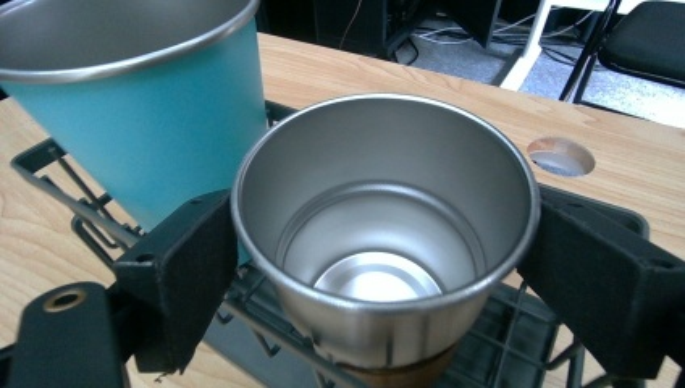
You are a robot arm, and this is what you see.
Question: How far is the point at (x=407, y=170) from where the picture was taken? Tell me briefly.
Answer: 13.4 cm or so.

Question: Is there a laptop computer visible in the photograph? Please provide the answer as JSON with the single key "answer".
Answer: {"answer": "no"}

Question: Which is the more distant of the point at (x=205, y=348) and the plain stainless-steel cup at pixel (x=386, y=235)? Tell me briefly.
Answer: The point at (x=205, y=348) is more distant.

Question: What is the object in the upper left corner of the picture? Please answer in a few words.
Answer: A turquoise cup

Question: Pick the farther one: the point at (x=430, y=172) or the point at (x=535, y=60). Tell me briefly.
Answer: The point at (x=535, y=60) sits farther back.

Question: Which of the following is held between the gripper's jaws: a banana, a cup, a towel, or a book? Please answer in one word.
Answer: Cup

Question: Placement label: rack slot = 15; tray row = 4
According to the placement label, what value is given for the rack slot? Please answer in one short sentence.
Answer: The rack slot value is 15.

